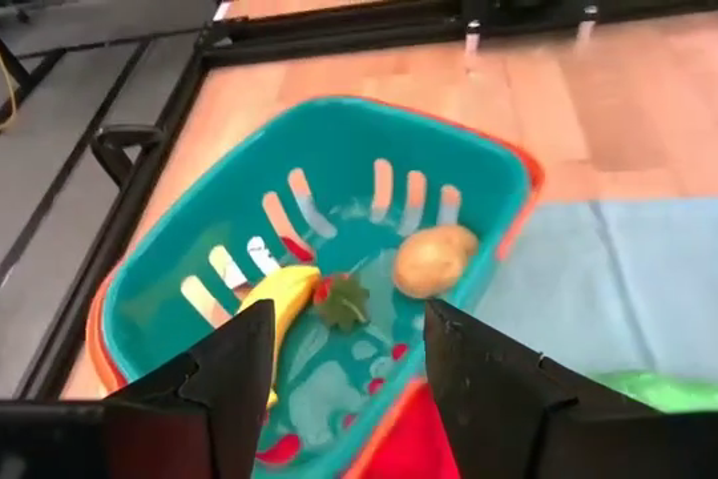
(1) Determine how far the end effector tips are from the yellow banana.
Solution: The gap is 0.18 metres.
